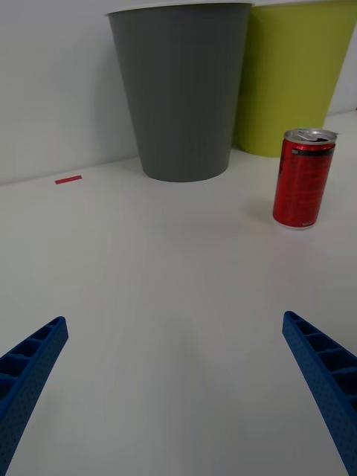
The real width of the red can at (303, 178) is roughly 0.050 m.
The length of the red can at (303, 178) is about 0.109 m.
